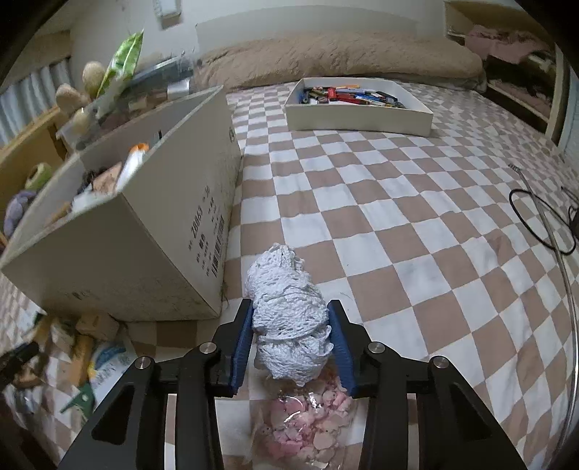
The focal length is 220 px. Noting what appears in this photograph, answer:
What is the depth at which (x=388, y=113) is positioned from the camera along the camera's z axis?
0.30 metres

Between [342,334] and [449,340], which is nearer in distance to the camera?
[342,334]

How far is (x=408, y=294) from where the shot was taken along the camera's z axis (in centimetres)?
14.5

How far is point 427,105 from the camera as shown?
44.0 cm

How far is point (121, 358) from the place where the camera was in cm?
12.7

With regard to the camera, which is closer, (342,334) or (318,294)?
(342,334)

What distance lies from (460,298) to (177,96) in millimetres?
535

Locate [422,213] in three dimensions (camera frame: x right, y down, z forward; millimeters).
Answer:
(131, -36, 194)

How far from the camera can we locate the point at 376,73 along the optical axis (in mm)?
625

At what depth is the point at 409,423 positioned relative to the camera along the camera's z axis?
0.09 metres

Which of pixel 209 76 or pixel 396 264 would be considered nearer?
pixel 396 264

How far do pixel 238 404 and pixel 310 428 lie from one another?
4.7 cm

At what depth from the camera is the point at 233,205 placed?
0.23 m

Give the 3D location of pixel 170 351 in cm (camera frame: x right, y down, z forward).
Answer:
(-9.1, 7.7, 13.8)

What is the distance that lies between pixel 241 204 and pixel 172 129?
0.13 metres

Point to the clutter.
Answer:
[82,361]

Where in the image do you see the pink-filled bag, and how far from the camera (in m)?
[308,427], 0.092 m

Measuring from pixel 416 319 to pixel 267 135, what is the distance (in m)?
0.35

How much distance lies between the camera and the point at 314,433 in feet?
0.29
